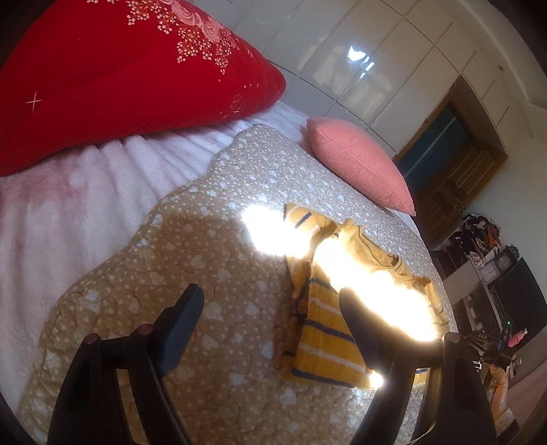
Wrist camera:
### From the camera, how far is the point at (266,289)? Report lengths in inches. Answer in JSON.
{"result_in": 7.8}

### As seen in the photo, which lies farther from the camera: the point at (242,347) or the pink cushion? Answer in JSON.
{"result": "pink cushion"}

### Would the point at (235,239) be farther from the viewpoint than the point at (243,190)? Answer in JSON.
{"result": false}

### Give a pixel on a beige heart-print quilt, and its distance along the optical axis in inches. Answer in JSON.
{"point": [212, 246], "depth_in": 7.7}

